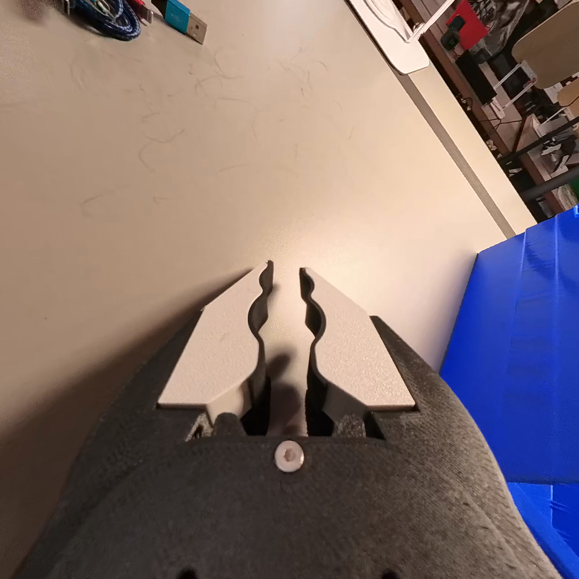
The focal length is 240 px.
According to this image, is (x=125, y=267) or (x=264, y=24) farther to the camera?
(x=264, y=24)

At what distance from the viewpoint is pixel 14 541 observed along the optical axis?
0.269 ft

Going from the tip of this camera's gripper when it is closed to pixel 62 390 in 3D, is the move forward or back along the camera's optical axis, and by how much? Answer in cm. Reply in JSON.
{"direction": "back", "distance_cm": 5.6}

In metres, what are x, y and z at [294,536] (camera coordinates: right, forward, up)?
(0.001, 0.041, -0.041)

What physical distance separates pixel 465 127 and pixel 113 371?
0.623 meters

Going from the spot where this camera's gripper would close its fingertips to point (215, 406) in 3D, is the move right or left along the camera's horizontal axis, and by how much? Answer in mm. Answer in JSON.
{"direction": "left", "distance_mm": 18}

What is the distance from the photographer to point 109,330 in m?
0.111

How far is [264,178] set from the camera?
0.180 meters

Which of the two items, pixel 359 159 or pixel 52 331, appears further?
pixel 359 159

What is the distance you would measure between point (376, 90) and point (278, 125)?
0.653 ft

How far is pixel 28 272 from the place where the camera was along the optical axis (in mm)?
102

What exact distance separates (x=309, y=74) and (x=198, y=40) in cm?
11.3

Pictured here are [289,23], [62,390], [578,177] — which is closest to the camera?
[62,390]

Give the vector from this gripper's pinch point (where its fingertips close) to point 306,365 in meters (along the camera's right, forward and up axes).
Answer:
(0.012, 0.001, -0.062)

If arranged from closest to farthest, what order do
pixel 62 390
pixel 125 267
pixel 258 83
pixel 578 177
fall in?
pixel 62 390, pixel 125 267, pixel 258 83, pixel 578 177

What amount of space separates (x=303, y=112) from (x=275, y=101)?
0.095ft

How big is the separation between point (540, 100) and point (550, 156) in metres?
0.428

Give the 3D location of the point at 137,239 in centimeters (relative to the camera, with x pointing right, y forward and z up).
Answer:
(-7.9, 12.6, 2.6)

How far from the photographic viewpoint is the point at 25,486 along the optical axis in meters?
0.086

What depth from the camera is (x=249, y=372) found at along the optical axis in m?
0.072

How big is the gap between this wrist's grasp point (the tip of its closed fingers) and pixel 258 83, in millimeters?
169

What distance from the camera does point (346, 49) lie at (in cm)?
29.9

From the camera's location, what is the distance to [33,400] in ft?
0.305

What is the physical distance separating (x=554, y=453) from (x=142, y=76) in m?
0.311

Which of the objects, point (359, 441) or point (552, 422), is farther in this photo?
point (552, 422)

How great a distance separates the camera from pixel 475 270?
0.294 metres

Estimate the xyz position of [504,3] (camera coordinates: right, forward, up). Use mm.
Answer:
(1190, 1344, 1581)
